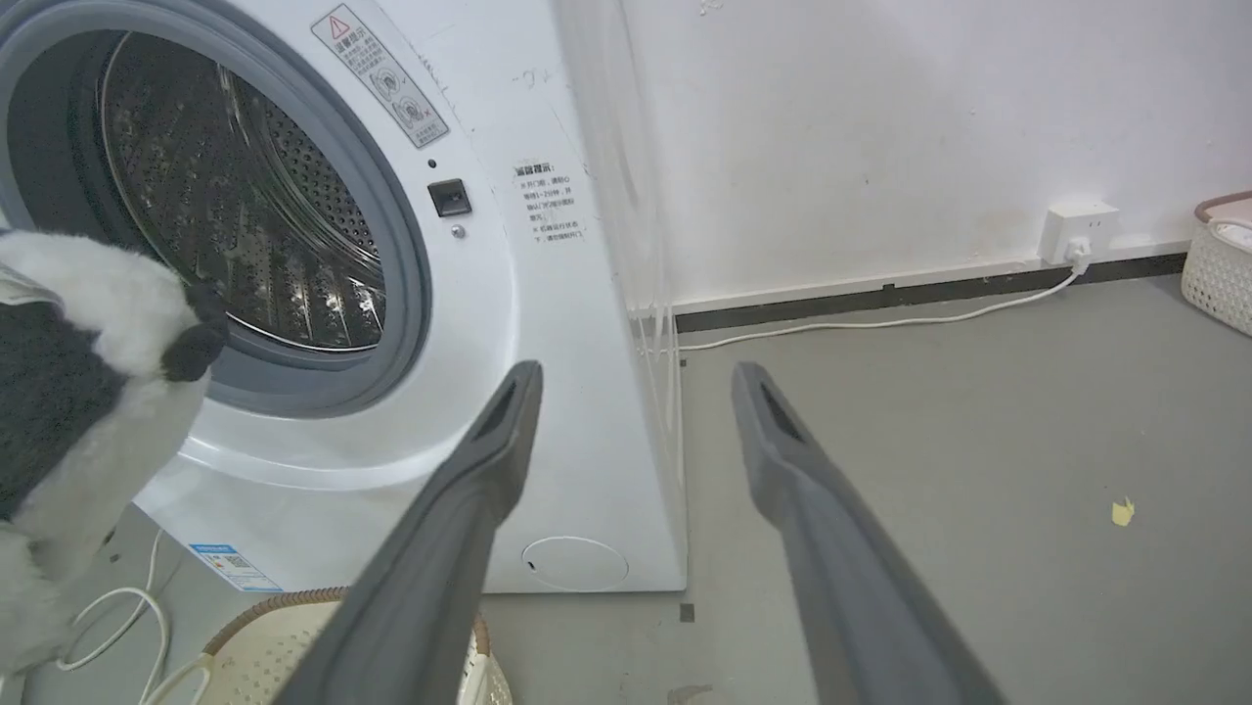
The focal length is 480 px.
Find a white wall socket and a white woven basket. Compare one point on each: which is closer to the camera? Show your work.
White wall socket: pixel (1084, 218), depth ≈ 74.6 cm
White woven basket: pixel (245, 664), depth ≈ 46.0 cm
Compare the depths: 46.0 < 74.6
Closer to the camera: white woven basket
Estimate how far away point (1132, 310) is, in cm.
75.9
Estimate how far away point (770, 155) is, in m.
0.754
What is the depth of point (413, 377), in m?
0.397
